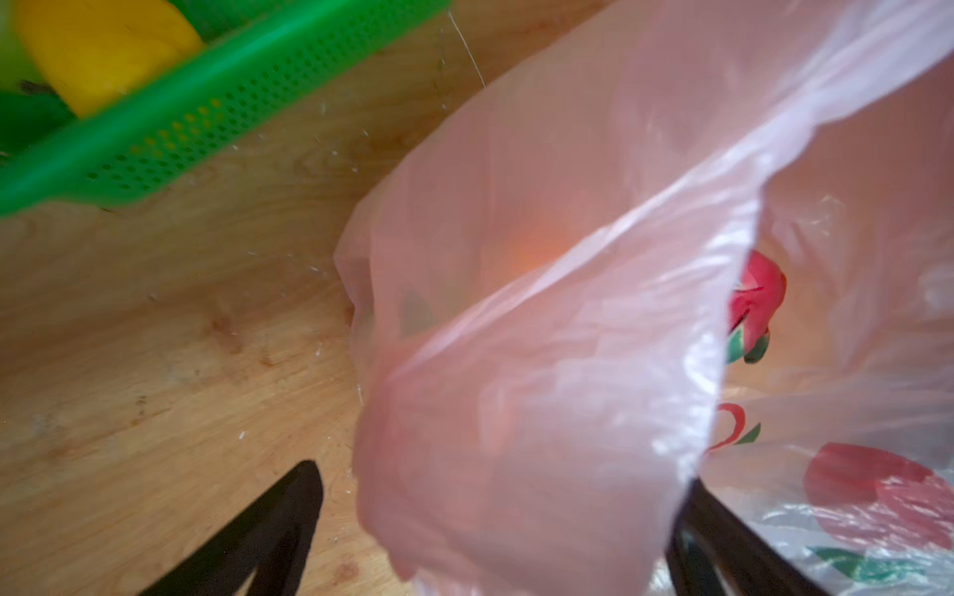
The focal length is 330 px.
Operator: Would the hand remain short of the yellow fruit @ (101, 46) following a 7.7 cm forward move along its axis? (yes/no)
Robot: yes
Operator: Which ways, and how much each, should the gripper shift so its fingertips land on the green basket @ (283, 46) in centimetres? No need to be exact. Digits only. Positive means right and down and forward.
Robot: -9, -11, +13
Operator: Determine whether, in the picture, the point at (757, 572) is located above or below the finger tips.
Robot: below
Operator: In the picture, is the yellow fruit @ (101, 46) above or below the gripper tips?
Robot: above
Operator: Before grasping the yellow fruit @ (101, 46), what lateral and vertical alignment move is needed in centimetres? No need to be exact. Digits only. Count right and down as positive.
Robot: -17, -11
